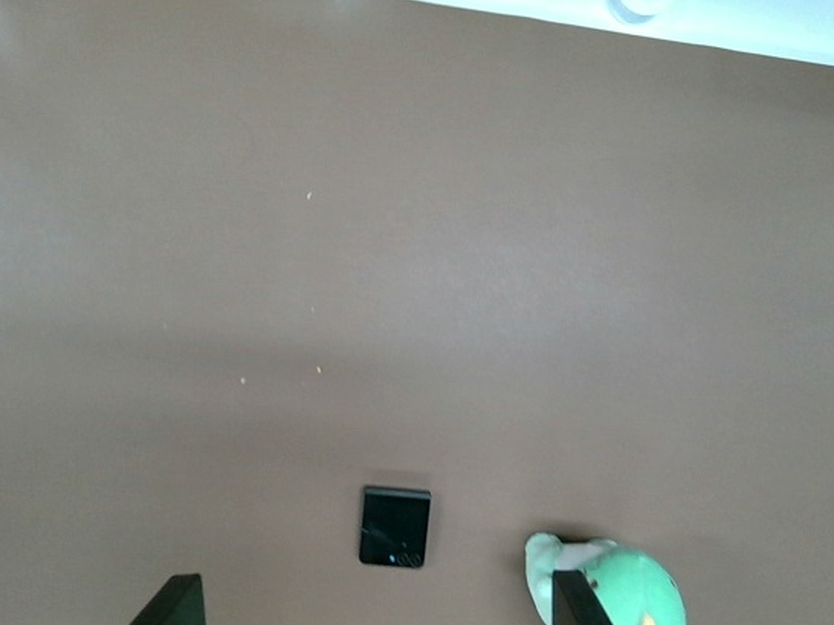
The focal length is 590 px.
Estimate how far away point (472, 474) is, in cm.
63.8
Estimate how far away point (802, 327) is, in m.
0.626
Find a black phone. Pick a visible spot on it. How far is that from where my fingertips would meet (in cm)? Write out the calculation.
Where the fingertips would meet: at (378, 582), depth: about 16.4 cm
Black phone: at (394, 511), depth: about 63.2 cm
Ahead = object depth - fingertip depth = 63.2 - 16.4 = 46.8 cm
Right of the fingertips: about -1.4 cm
Down from the fingertips: about 9.4 cm
Straight-line distance = sqrt(ahead^2 + right^2 + down^2) = sqrt(46.8^2 + (-1.4)^2 + 9.4^2) = 47.8 cm
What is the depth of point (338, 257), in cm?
61.5
